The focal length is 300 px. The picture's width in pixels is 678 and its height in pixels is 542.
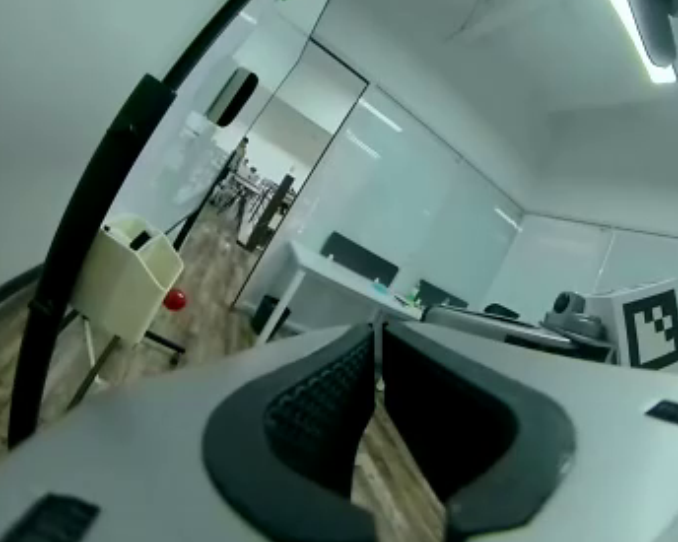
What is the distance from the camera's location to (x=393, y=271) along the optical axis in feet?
9.023

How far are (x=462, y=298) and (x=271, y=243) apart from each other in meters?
2.023

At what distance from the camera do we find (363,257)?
8.685 feet

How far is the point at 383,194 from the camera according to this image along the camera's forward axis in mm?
2543

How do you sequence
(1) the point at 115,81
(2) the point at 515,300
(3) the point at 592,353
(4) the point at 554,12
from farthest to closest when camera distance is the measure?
(2) the point at 515,300 → (4) the point at 554,12 → (1) the point at 115,81 → (3) the point at 592,353

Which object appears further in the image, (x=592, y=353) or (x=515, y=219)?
(x=515, y=219)

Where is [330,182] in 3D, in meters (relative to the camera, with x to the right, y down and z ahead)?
(-0.082, -0.735, 2.412)

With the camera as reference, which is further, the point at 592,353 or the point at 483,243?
the point at 483,243

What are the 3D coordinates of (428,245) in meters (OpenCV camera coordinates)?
(0.860, -0.226, 2.795)

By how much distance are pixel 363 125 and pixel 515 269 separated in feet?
7.297

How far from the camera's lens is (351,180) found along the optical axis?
8.023ft

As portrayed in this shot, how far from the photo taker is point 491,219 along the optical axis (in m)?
2.886

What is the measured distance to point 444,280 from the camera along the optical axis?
9.688ft

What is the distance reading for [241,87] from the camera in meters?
0.430

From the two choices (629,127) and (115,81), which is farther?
(629,127)

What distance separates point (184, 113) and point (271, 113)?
8.011ft

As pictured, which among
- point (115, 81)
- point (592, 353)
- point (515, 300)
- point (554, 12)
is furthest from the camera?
point (515, 300)

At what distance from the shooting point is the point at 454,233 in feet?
9.266

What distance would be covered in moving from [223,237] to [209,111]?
3.199m

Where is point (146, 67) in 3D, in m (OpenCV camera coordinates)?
(-0.943, -0.878, 1.061)

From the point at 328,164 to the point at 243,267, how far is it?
1.648 m

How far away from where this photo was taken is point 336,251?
2.572m

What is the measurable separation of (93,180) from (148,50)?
1.305m
